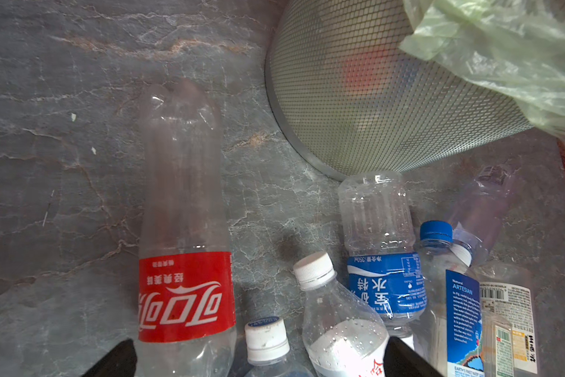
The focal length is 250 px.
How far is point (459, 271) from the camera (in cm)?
24.3
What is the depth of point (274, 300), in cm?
23.2
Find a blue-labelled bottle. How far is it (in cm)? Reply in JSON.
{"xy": [383, 262], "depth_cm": 22.0}
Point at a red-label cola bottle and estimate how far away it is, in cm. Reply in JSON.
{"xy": [186, 300], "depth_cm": 14.5}
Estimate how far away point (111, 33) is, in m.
0.22
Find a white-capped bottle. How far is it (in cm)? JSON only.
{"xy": [345, 337], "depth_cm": 18.7}
